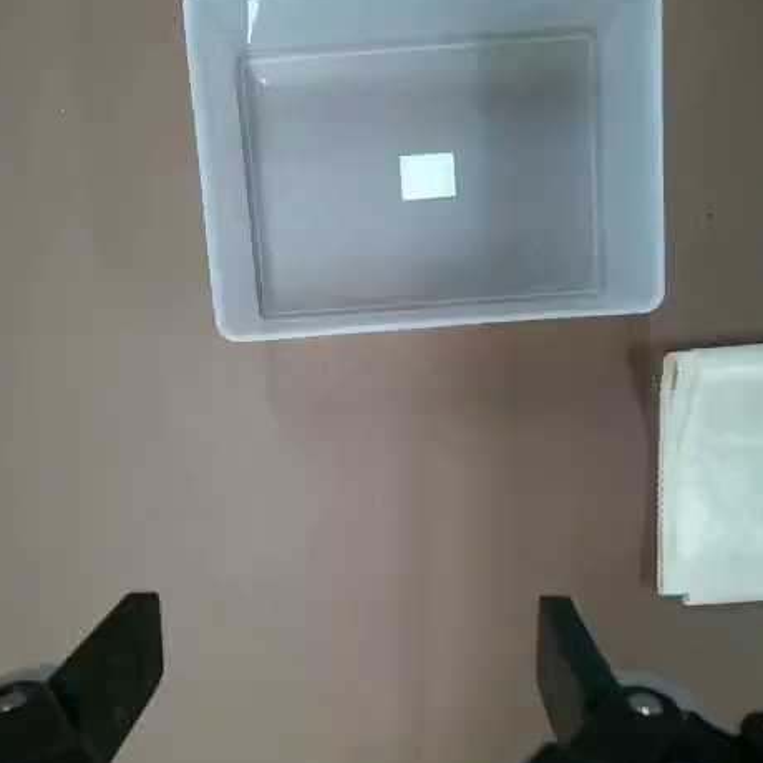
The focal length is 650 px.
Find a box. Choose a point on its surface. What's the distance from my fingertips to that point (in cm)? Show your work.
Where the fingertips would meet: pixel (353, 606), depth: about 15.6 cm
Box: pixel (228, 208), depth: about 48.8 cm
Forward = object depth - fingertip depth = 48.8 - 15.6 = 33.2 cm
Right of the fingertips: about -11.3 cm
Down from the fingertips: about -19.4 cm
Straight-line distance = sqrt(forward^2 + right^2 + down^2) = sqrt(33.2^2 + (-11.3)^2 + (-19.4)^2) = 40.1 cm
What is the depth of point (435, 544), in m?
0.593
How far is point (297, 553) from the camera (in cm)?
59.4
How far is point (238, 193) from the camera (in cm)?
51.5
